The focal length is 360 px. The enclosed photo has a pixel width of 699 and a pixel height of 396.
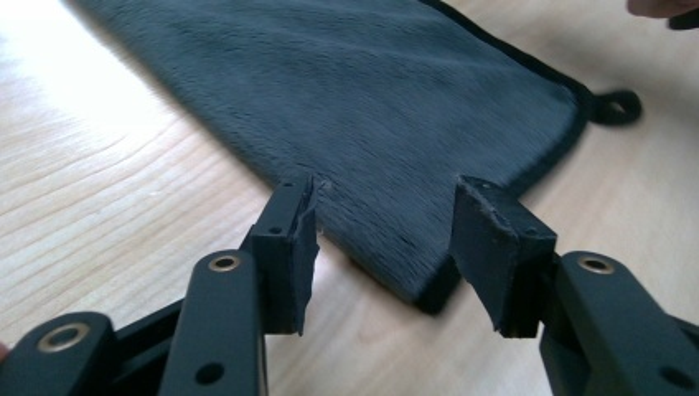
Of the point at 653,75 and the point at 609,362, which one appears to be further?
the point at 653,75

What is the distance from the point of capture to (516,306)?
76mm

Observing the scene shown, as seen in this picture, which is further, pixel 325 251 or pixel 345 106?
pixel 345 106

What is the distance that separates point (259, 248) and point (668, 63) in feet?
1.176

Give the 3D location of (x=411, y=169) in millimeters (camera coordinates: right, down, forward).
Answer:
(29, -14, 170)

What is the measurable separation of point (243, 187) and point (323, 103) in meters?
0.064

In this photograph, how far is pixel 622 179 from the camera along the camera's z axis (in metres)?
0.195

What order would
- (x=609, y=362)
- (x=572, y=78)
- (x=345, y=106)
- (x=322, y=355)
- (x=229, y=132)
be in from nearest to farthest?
(x=609, y=362) < (x=322, y=355) < (x=229, y=132) < (x=345, y=106) < (x=572, y=78)

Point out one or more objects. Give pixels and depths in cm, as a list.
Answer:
- cloth (371, 99): 19.1 cm

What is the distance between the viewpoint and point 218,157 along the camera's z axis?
0.515ft

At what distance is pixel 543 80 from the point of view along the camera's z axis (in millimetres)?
228

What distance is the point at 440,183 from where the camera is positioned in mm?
168

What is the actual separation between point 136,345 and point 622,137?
0.262 m

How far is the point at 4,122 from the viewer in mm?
148

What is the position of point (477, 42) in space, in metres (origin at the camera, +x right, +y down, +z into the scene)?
(0.085, -0.105, 0.239)

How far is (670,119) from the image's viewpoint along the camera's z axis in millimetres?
236

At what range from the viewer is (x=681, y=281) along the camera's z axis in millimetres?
162

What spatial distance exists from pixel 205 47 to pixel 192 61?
0.012 m
